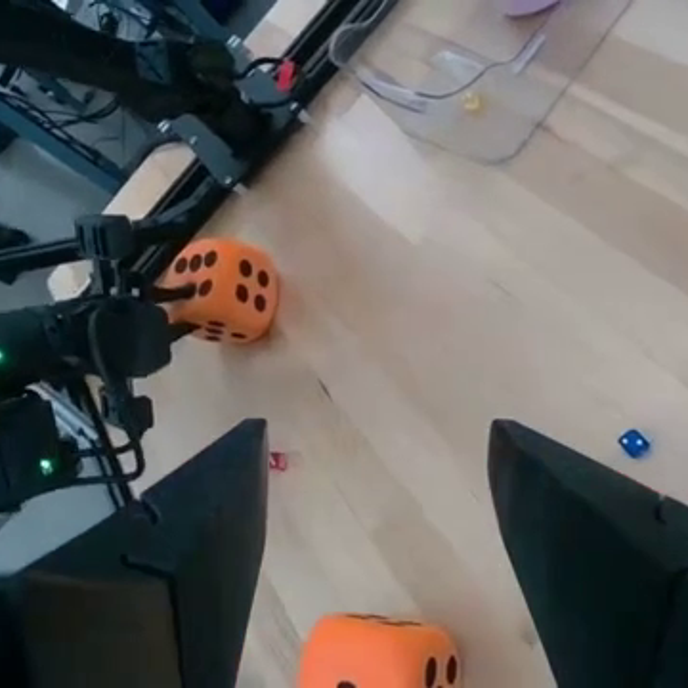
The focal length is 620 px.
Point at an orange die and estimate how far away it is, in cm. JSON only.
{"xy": [371, 650], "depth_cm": 36.4}
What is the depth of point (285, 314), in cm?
60.2
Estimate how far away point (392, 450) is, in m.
0.491
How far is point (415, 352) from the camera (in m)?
0.509
